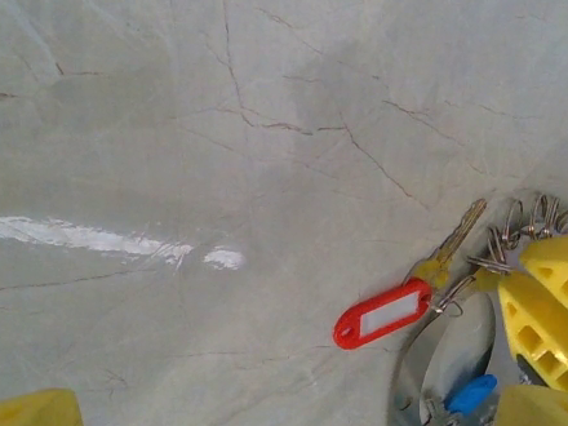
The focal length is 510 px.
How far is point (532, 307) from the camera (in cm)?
22.4
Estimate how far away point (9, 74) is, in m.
0.103
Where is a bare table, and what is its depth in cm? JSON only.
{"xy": [200, 65], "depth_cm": 12.3}
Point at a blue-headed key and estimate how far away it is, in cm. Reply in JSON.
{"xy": [471, 395], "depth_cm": 29.0}
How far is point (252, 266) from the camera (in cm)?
16.3
